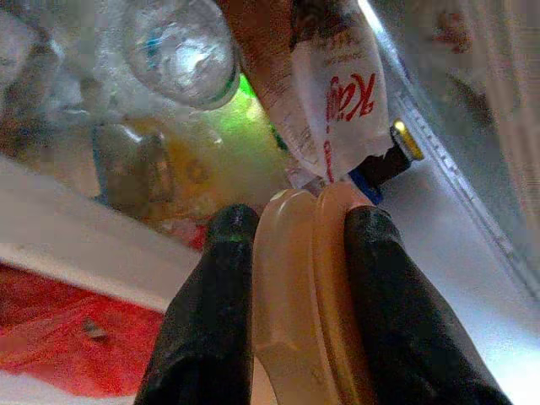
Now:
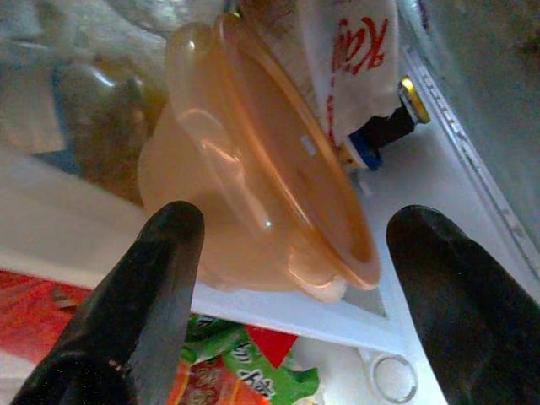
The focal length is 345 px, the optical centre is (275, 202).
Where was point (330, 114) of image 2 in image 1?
[327, 156]
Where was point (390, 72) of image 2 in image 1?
[380, 117]
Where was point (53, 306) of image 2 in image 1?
[86, 336]
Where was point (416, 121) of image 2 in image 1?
[411, 159]
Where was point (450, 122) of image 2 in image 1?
[443, 158]
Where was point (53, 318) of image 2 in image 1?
[85, 348]
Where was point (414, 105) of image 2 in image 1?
[407, 145]
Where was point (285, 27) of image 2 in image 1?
[284, 87]
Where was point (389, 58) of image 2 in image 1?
[378, 105]
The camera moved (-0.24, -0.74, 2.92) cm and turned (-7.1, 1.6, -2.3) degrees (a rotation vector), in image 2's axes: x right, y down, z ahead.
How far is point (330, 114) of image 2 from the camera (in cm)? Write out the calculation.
Same point in image 1: (327, 156)
Lens distortion: small
Without the rotation = (327, 156) rotated by (7.1, -1.6, 2.3) degrees = (321, 114)
Shift in x = 321 - 330 = -9 px, too small to triangulate
Depth by eye ~ 26.1 cm
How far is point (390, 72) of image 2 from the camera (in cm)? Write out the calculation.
Same point in image 1: (380, 117)
Lens distortion: small
Without the rotation = (380, 117) rotated by (7.1, -1.6, 2.3) degrees = (378, 75)
Shift in x = 378 - 390 = -12 px
Pixels from centre = 378 - 275 = 103 px
Depth = (focal length * move right - pixels from centre * move ahead) / shift = (345 * (-0.24) - 103 * 2.92) / (-12) = (-82.8 - 300.76) / (-12) = -383.56 / (-12) = 32.0 cm
